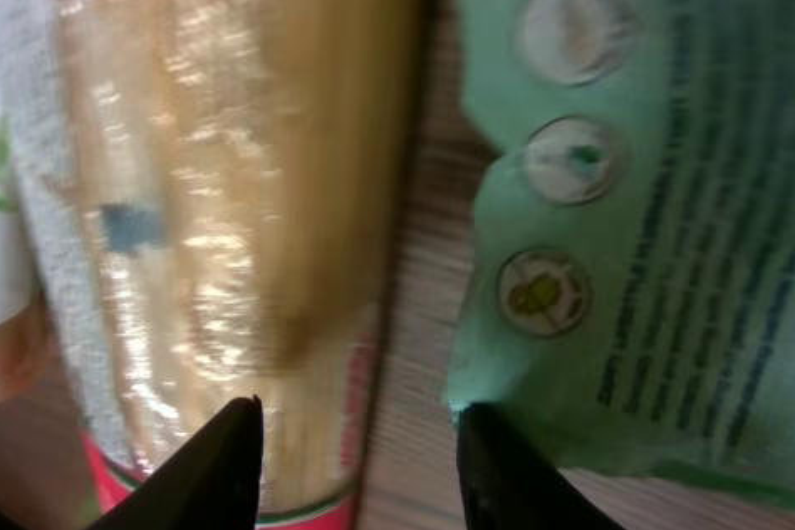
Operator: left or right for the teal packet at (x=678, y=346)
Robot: right
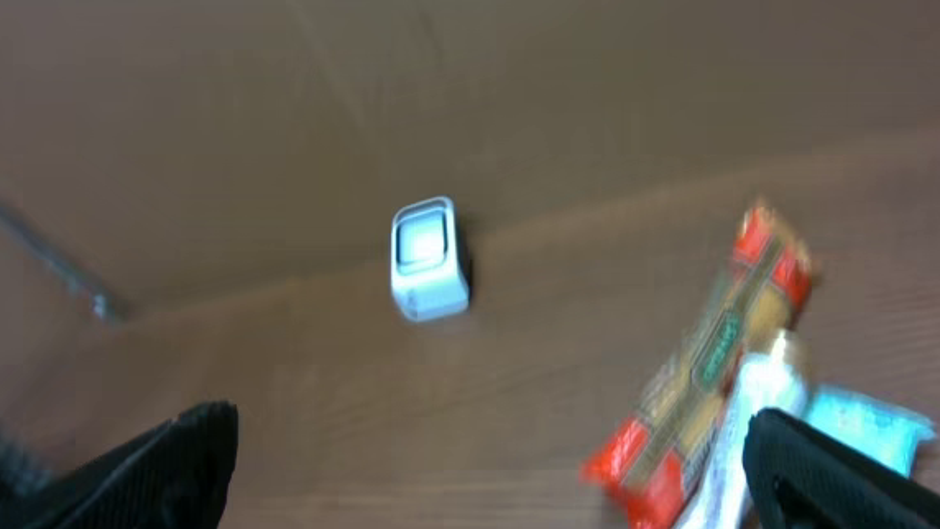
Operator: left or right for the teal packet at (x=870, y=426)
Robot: right
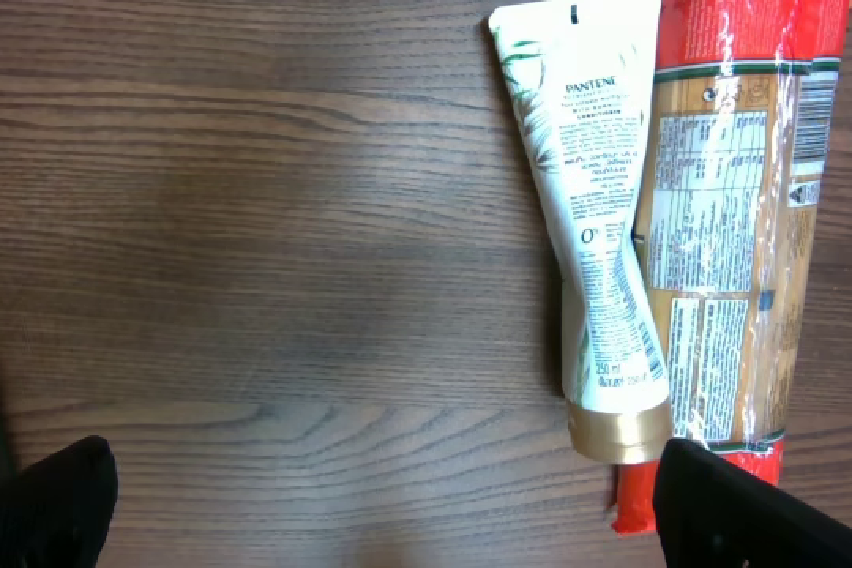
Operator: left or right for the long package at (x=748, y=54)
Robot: right
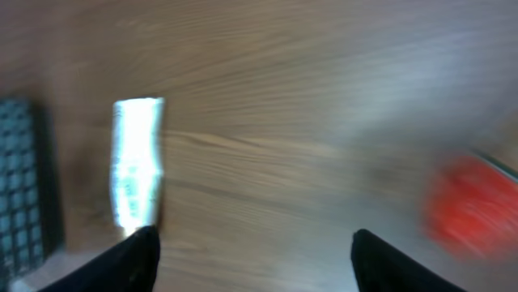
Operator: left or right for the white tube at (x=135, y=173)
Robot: left
